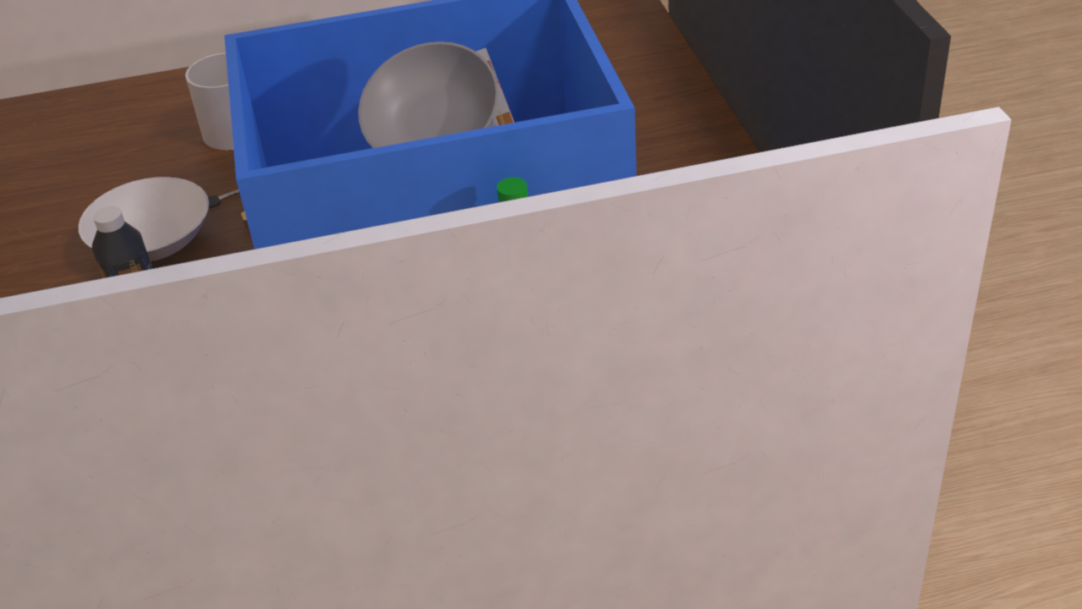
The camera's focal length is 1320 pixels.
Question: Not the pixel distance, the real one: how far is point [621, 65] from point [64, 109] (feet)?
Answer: 2.5 feet

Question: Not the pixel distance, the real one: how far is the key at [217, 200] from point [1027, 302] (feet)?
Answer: 4.9 feet

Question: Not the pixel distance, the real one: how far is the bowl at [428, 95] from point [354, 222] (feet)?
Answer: 0.6 feet

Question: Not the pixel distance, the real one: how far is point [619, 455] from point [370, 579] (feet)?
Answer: 0.8 feet

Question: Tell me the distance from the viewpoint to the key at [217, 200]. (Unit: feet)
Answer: 5.3 feet

